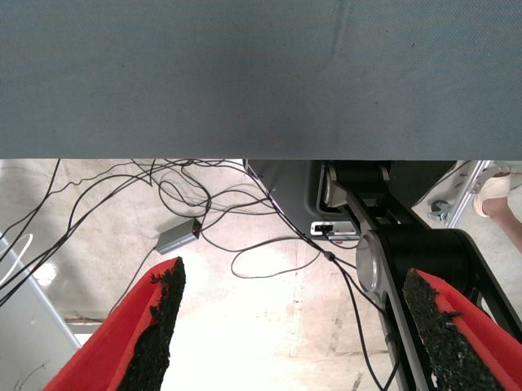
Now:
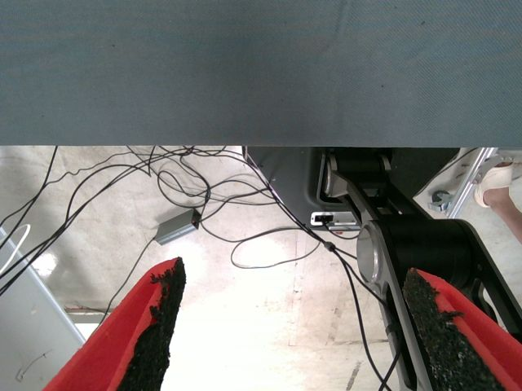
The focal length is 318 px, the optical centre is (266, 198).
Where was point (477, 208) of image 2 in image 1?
[476, 218]
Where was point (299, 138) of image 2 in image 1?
[298, 152]
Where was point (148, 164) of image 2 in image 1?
[149, 174]
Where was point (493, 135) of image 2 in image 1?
[484, 149]
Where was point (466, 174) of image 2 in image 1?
[465, 184]
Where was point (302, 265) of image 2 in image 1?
[302, 275]
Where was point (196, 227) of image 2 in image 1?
[196, 237]
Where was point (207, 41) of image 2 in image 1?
[211, 61]
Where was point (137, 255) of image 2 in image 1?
[137, 265]
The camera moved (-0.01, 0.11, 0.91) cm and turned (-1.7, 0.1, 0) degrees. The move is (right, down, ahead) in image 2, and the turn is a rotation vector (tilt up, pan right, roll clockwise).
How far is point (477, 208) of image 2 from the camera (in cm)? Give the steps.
In image 1: (476, 218)
Lens distortion: small
Without the rotation = (476, 218) rotated by (1.7, -0.1, 0) degrees = (475, 209)
Disparity in x = 475 - 477 = -2 px, too small to triangulate
Estimated depth ≈ 144.8 cm
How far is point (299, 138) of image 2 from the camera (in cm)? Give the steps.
In image 1: (298, 152)
Lens distortion: small
Without the rotation = (298, 152) rotated by (1.7, -0.1, 0) degrees = (298, 142)
Disparity in y = 142 - 138 = 4 px, too small to triangulate
Estimated depth ≈ 21.5 cm
